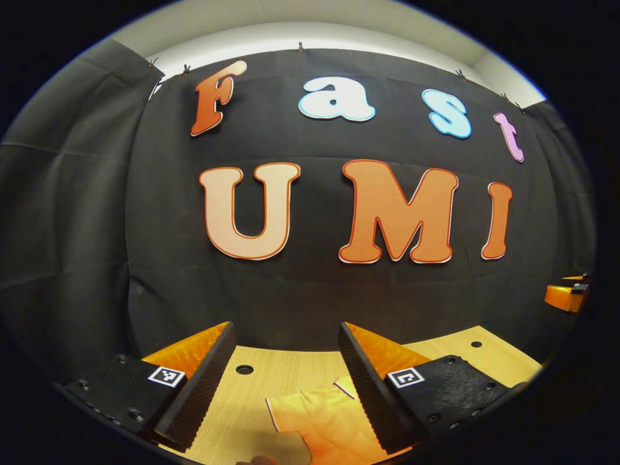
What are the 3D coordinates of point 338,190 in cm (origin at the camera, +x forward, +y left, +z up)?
(55.9, -8.1, 13.1)

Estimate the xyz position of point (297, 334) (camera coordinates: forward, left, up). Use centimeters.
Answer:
(63.8, 3.6, -40.0)

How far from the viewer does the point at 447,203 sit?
493 millimetres

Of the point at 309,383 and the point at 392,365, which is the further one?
the point at 309,383

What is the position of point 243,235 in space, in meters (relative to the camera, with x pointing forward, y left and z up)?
(0.607, 0.203, -0.009)

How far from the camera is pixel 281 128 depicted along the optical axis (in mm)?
564

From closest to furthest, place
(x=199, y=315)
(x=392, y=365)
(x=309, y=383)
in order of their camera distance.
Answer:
1. (x=392, y=365)
2. (x=309, y=383)
3. (x=199, y=315)

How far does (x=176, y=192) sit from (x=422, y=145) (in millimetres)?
815

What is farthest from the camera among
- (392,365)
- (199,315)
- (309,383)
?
(199,315)

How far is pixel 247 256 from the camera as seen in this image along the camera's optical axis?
610mm

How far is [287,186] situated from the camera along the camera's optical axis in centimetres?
57.4

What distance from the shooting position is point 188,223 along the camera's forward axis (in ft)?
2.043

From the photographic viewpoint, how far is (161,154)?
55.4 cm

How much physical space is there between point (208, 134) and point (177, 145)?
0.138 m

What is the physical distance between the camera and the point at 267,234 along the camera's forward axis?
23.52 inches

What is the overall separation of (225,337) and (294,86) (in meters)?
0.784

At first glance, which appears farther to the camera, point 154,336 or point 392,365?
point 154,336

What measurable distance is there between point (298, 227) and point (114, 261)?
62.1cm

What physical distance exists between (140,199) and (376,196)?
2.466 ft

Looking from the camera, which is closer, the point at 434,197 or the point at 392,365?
the point at 392,365

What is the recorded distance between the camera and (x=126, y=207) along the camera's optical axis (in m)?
0.491

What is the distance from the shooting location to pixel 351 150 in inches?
21.41

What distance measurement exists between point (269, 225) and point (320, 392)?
59.0 cm
